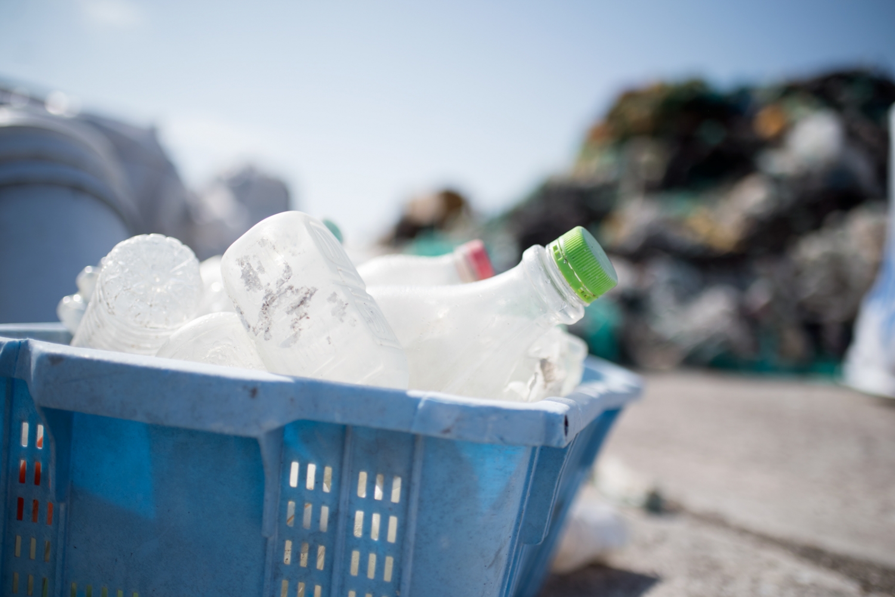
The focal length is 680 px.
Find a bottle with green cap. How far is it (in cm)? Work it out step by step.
Location: (494, 316)
Endpoints: (408, 357), (610, 262)
Apparent size = √((610 - 408)² + (357 - 262)²) = 223 px
True size ≈ 9.6 cm
Depth = focal length · true size / apparent size = 680 · 9.6 / 223 = 29.3 cm
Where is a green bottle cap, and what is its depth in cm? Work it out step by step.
Location: (583, 264)
Endpoints: (563, 234), (604, 293)
Apparent size = √((604 - 563)² + (293 - 234)²) = 72 px
True size ≈ 2.9 cm
Depth = focal length · true size / apparent size = 680 · 2.9 / 72 = 27.4 cm
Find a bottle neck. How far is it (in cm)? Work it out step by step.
Location: (551, 285)
Endpoints: (526, 248), (576, 321)
Apparent size = √((576 - 526)² + (321 - 248)²) = 88 px
True size ≈ 3.7 cm
Depth = focal length · true size / apparent size = 680 · 3.7 / 88 = 28.6 cm
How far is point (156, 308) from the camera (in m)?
0.334
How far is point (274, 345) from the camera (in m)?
0.262
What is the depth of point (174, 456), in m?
0.248
